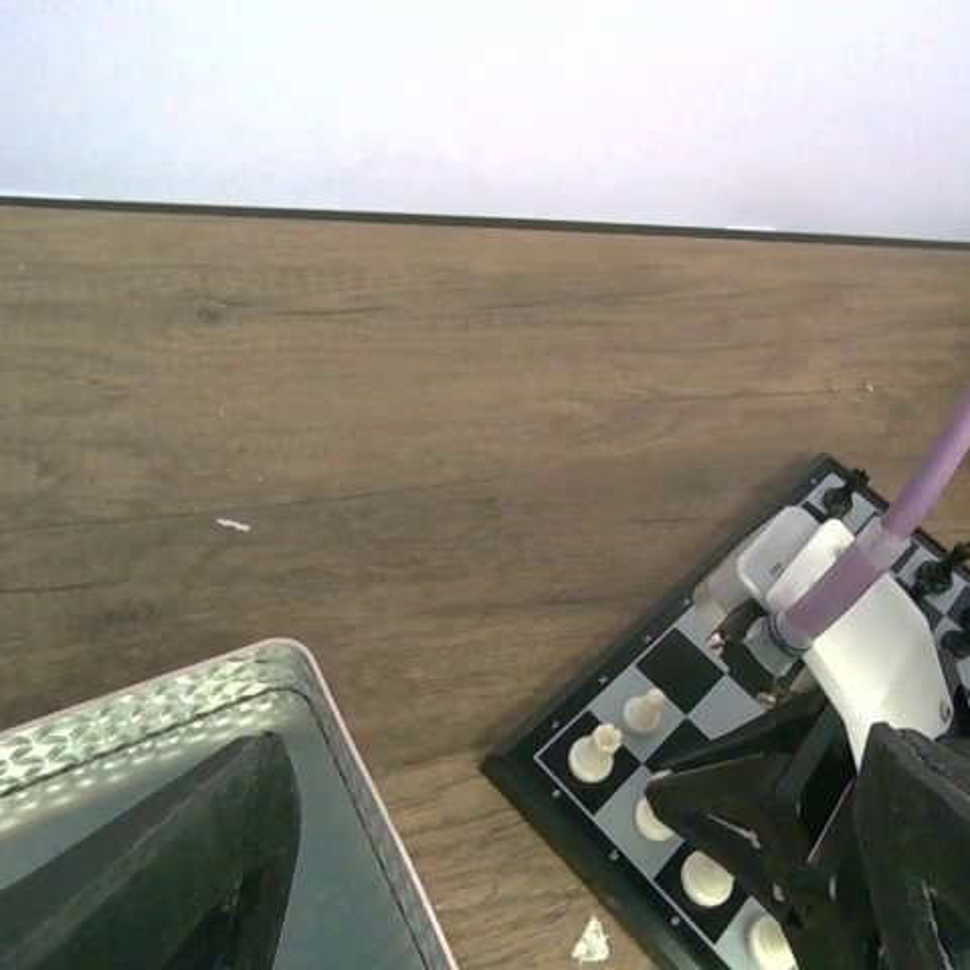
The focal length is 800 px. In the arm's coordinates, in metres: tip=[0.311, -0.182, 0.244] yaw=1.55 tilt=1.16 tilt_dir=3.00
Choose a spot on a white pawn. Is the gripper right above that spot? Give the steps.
White pawn: at (591, 758)
Where the gripper would land: below the picture
Error right in the picture ≈ 0.062 m
Error up in the picture ≈ 0.087 m
Picture right, in the arm's axes = (cos(yaw), sin(yaw)) = (cos(1.55), sin(1.55)) = (0.021, 1.000)
Picture up, in the arm's axes = (-sin(yaw), cos(yaw)) = (-1.000, 0.021)
Move = error right × picture right + error up × picture up = 0.062 × (0.021, 1.000) + 0.087 × (-1.000, 0.021) = (-0.086, 0.064) m
Target = tip + move = (0.311, -0.182) + (-0.086, 0.064) = (0.225, -0.118) m
Length of the move = √((-0.086)² + 0.064²) = 0.107 m
Lined up (within 0.02 m)? 0.107 ≥ 0.02, so no
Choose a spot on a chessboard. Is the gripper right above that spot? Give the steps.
Chessboard: at (716, 692)
Where the gripper would land: below the picture
Error right in the picture ≈ 0.123 m
Error up in the picture ≈ 0.128 m
Picture right, in the arm's axes = (cos(yaw), sin(yaw)) = (cos(1.55), sin(1.55)) = (0.021, 1.000)
Picture up, in the arm's axes = (-sin(yaw), cos(yaw)) = (-1.000, 0.021)
Move = error right × picture right + error up × picture up = 0.123 × (0.021, 1.000) + 0.128 × (-1.000, 0.021) = (-0.125, 0.126) m
Target = tip + move = (0.311, -0.182) + (-0.125, 0.126) = (0.186, -0.056) m
Length of the move = √((-0.125)² + 0.126²) = 0.177 m
Lined up (within 0.02 m)? 0.177 ≥ 0.02, so no
